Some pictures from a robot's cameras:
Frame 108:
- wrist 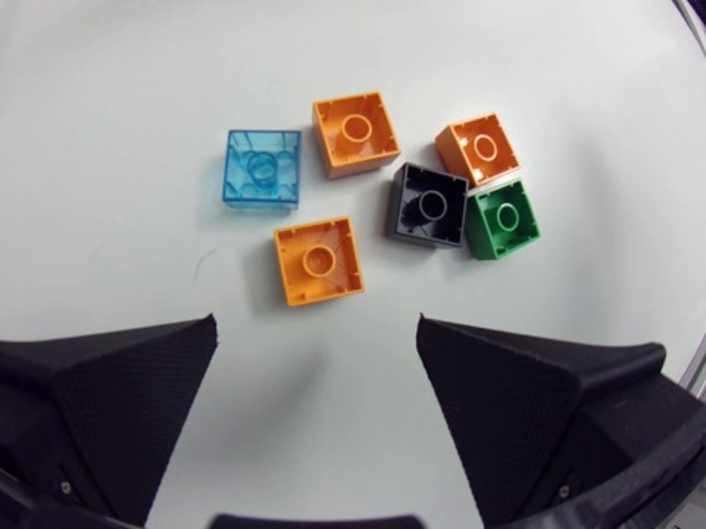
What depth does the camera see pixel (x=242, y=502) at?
That's 5.8 inches.

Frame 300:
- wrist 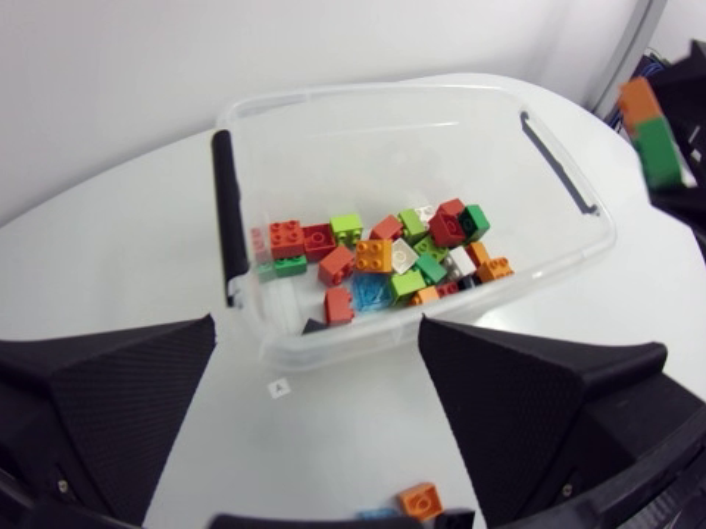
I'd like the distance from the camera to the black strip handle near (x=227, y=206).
About 6.4 inches.

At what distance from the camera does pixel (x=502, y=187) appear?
The depth is 12.6 inches.

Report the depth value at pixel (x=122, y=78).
That's 11.8 inches.

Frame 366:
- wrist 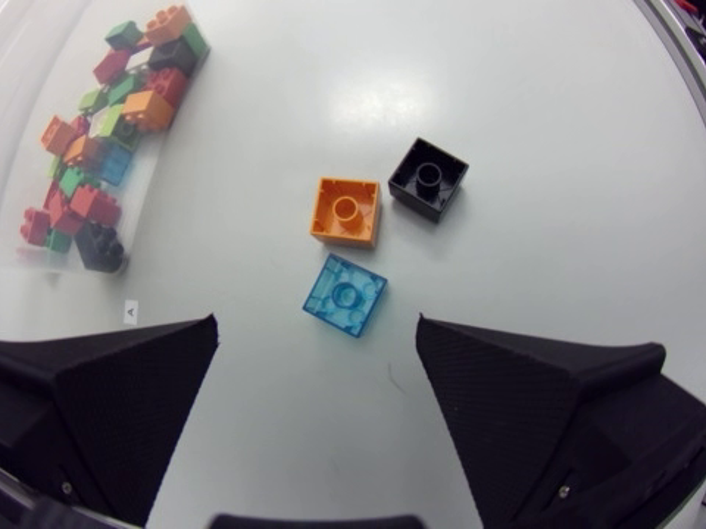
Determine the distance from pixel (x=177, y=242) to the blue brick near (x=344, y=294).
About 5.0 inches, straight-line.

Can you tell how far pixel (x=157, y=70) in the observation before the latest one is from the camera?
It's 12.7 inches away.

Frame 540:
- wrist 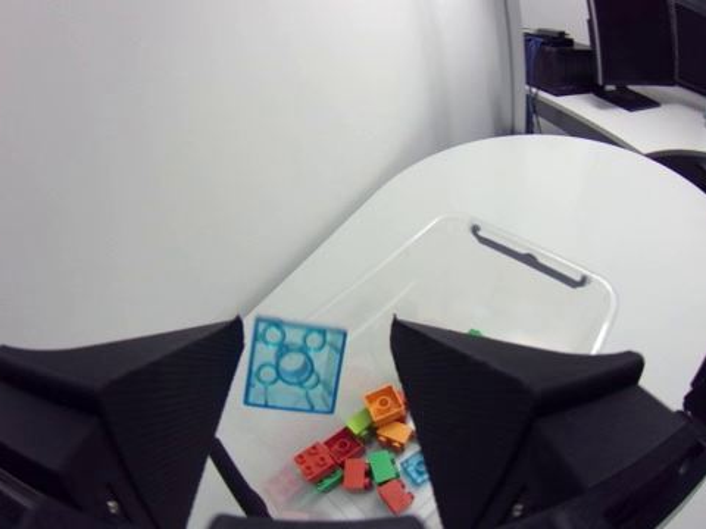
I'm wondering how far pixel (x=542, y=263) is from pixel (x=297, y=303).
It comes to 13.9 inches.

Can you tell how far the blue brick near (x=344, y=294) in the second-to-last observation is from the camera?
6.4 inches, roughly.

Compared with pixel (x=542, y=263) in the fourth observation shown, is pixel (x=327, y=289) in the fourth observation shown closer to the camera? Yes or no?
no

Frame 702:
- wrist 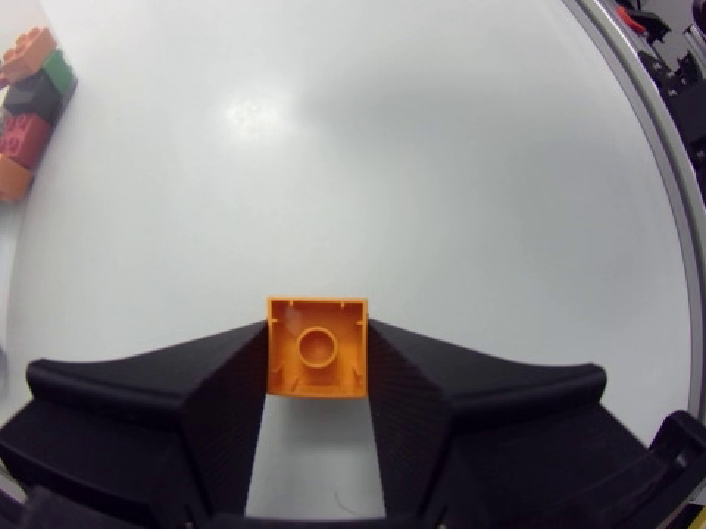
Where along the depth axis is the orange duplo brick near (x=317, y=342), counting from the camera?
4.1 inches from the camera.

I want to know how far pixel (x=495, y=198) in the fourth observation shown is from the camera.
About 23.8 inches from the camera.

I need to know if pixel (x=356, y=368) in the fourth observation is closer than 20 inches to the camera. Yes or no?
yes

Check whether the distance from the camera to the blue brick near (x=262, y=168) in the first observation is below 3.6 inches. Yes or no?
no

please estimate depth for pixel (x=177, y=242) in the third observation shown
8.1 inches.

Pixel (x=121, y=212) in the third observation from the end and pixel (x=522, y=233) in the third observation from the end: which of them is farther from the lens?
Pixel (x=121, y=212) in the third observation from the end is further.

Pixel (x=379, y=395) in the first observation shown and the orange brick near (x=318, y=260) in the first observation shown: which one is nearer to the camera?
Should be the orange brick near (x=318, y=260) in the first observation shown.

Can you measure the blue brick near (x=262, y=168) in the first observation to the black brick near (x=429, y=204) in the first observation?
3.0 inches

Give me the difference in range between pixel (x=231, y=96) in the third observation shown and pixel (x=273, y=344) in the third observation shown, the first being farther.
Roughly 1.4 inches.

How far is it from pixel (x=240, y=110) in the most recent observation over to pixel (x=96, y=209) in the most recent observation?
Approximately 3.7 inches.

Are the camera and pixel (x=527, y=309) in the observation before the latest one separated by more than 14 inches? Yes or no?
no

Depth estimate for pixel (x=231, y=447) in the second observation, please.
10.1 inches from the camera.

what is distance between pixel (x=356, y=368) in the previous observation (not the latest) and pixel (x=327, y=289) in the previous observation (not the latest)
roughly 9.1 inches

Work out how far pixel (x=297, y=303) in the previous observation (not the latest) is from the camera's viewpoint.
Somewhere near 19.7 inches.

